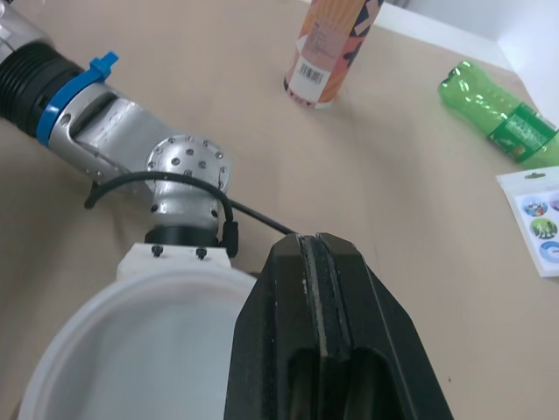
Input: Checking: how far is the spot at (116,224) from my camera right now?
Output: 0.267 m
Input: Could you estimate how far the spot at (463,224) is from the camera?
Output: 0.384 m
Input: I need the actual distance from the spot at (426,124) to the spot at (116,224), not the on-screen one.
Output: 0.403 m
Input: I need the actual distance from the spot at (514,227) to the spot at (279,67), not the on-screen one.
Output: 0.345 m
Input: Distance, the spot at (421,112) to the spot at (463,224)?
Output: 0.177 m
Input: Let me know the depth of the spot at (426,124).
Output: 0.466 m
